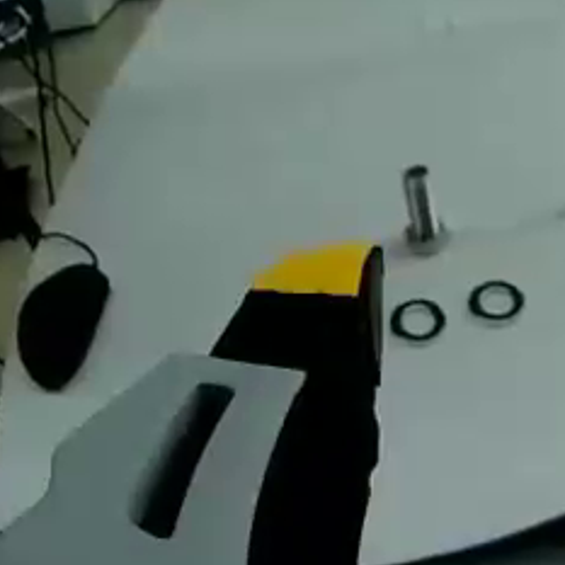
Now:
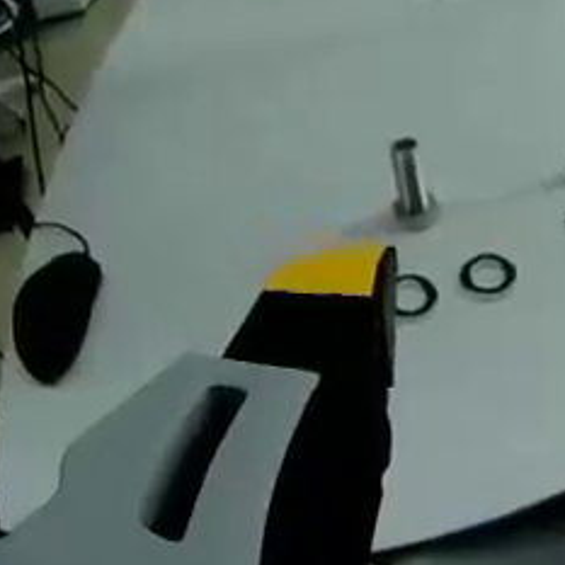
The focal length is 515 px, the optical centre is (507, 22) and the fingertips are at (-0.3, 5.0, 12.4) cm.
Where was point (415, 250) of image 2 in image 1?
[424, 276]
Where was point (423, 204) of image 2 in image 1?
[433, 230]
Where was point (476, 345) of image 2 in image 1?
[484, 371]
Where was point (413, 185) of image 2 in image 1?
[424, 211]
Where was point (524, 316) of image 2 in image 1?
[533, 343]
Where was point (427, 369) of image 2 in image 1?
[434, 392]
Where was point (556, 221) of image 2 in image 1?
out of view
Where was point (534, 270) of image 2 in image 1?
[543, 298]
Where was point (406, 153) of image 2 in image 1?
[417, 180]
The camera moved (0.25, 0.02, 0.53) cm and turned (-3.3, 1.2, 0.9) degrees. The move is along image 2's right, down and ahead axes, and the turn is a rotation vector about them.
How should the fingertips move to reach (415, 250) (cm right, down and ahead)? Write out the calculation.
In image 1: (424, 276)
Lens distortion: too large to triangulate
Estimated depth ≈ 32.3 cm
Right of the camera ≈ -6.2 cm
Down from the camera ≈ 15.6 cm
From the fingertips = (right, down, depth) - fingertips = (-6.2, 15.6, 32.3) - (-0.3, 5.0, 12.4) = (-5.9, 10.6, 19.9) cm
Would the fingertips close on that exact spot? no
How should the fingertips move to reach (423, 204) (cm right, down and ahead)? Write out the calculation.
In image 1: (433, 230)
Lens distortion: too large to triangulate
Estimated depth ≈ 34.4 cm
Right of the camera ≈ -5.9 cm
Down from the camera ≈ 12.9 cm
From the fingertips = (right, down, depth) - fingertips = (-5.9, 12.9, 34.4) - (-0.3, 5.0, 12.4) = (-5.6, 7.9, 22.0) cm
Would the fingertips close on that exact spot? no
